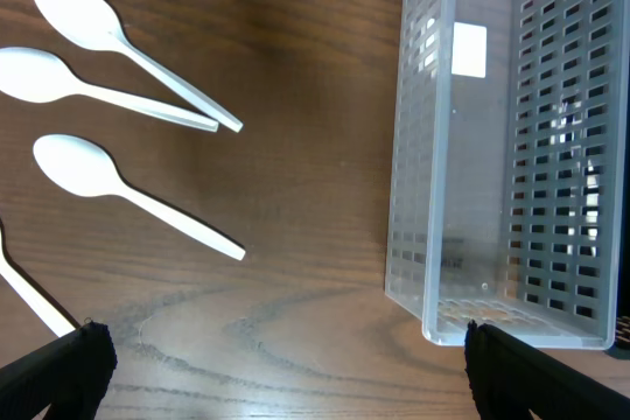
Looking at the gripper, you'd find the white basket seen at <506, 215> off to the right in this shot.
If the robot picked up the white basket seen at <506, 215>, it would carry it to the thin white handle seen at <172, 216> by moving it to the left in the frame.
